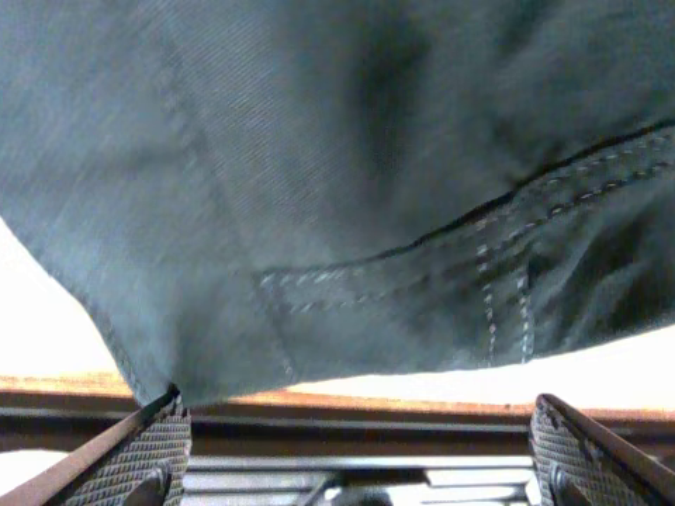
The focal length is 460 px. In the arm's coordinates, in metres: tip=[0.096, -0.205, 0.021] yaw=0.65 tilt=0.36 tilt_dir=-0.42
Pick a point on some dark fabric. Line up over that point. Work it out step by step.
Dark fabric: pixel (329, 189)
Spot straight below the gripper: (339, 297)
Error right in the picture ≈ 0.000 m
Error up in the picture ≈ 0.029 m
Picture right, in the arm's axes = (cos(yaw), sin(yaw)) = (cos(0.65), sin(0.65)) = (0.796, 0.605)
Picture up, in the arm's axes = (-sin(yaw), cos(yaw)) = (-0.605, 0.796)
Move = error right * picture right + error up * picture up = 0.000 * (0.796, 0.605) + 0.029 * (-0.605, 0.796) = (-0.018, 0.023) m
Goal = tip + move = (0.096, -0.205) + (-0.018, 0.023) = (0.078, -0.182) m
Length of the move = sqrt((-0.018)^2 + 0.023^2) = 0.029 m
Lined up already (within 0.02 m)? 0.029 >= 0.02, so no
